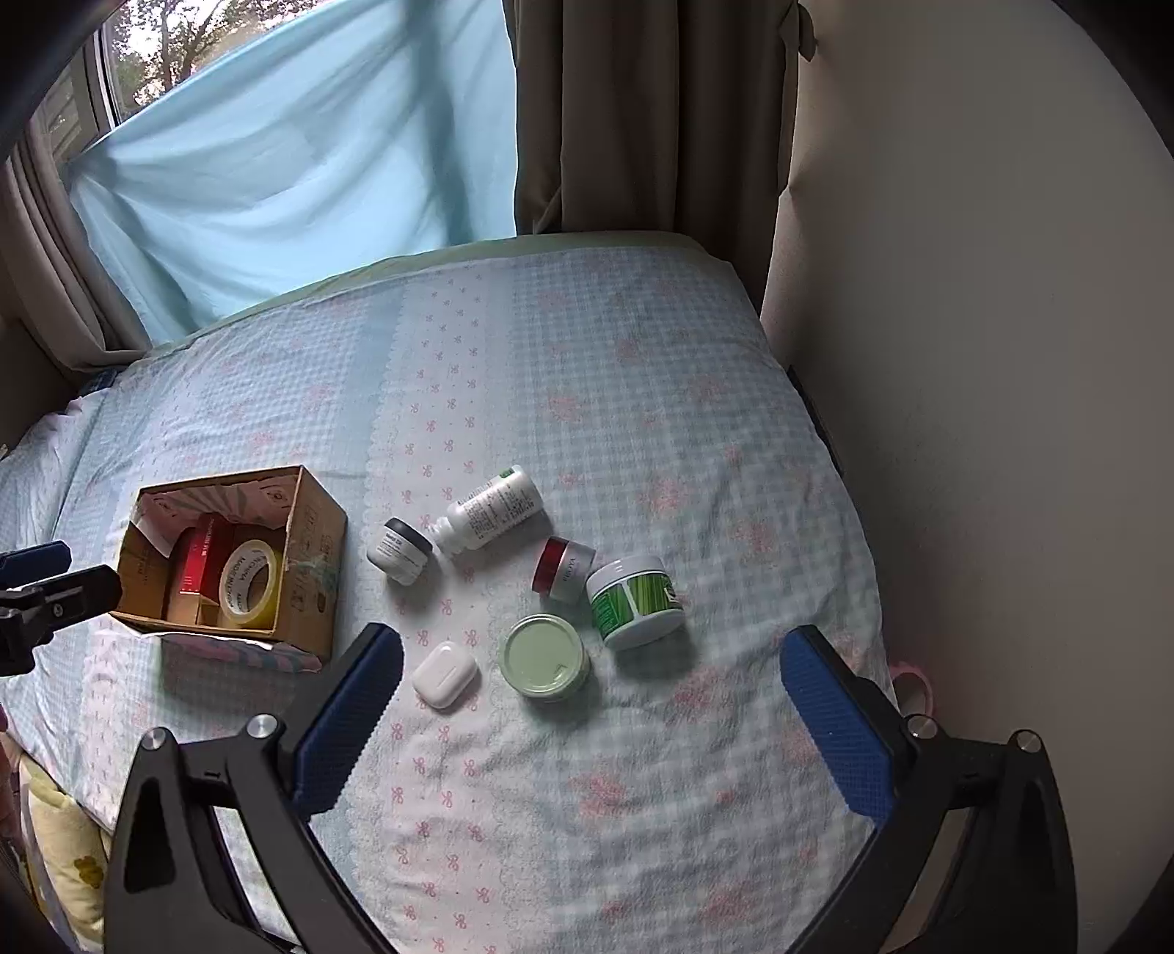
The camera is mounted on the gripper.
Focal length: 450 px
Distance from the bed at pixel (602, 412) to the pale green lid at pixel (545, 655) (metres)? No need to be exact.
0.27 m
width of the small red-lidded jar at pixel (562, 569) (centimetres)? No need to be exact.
4 cm
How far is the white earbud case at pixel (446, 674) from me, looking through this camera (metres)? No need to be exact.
0.35 m
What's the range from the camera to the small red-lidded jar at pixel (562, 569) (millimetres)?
365 mm
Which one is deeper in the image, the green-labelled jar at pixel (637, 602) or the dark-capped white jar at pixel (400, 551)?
The dark-capped white jar
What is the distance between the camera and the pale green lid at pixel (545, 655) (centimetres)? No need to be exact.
34 cm
